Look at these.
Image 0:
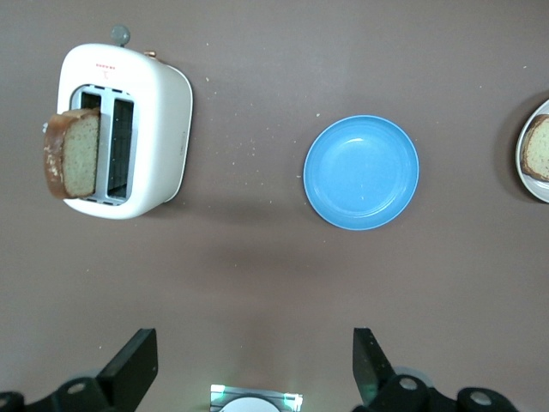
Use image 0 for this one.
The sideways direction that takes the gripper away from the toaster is right.
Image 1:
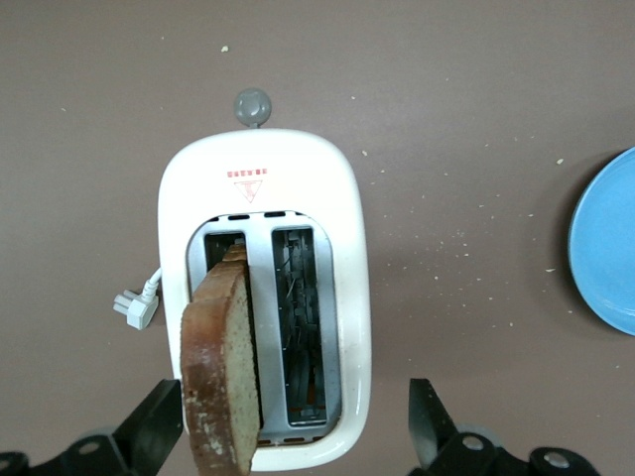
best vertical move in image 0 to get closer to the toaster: up
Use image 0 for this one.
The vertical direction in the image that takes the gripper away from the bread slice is down.
